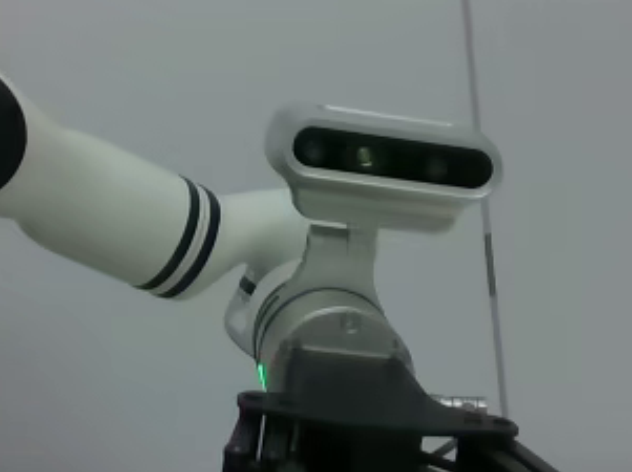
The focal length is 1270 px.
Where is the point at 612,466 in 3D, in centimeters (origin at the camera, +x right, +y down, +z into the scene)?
(21.1, 16.5, 91.1)

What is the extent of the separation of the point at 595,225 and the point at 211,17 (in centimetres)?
30.9

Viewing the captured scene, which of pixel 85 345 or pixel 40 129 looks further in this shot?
pixel 85 345

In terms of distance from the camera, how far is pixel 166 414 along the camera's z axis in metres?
0.906

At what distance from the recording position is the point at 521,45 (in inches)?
34.99

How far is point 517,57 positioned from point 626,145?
0.099 meters

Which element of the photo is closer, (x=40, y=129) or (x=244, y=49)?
(x=40, y=129)

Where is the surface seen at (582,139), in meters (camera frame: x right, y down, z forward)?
(0.188, -0.068, 0.893)

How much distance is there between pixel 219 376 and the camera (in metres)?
0.902

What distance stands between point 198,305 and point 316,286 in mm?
332

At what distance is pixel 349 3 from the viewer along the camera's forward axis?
2.922ft

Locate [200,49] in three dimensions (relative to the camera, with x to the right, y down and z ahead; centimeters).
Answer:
(-8.2, -13.2, 89.8)

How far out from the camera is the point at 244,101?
901 millimetres

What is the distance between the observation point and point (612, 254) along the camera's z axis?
2.949 ft

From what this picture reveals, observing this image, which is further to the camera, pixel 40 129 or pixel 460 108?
pixel 460 108

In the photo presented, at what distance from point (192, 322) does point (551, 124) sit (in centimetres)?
28.9

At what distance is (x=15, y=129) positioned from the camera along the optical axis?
507 millimetres

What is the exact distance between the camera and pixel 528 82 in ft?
2.924

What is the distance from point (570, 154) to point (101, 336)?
0.355 meters

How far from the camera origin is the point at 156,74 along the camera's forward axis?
2.955 feet

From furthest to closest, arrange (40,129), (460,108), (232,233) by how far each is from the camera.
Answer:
(460,108)
(232,233)
(40,129)

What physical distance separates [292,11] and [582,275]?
27.8 centimetres

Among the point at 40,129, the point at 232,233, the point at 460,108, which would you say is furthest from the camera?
the point at 460,108
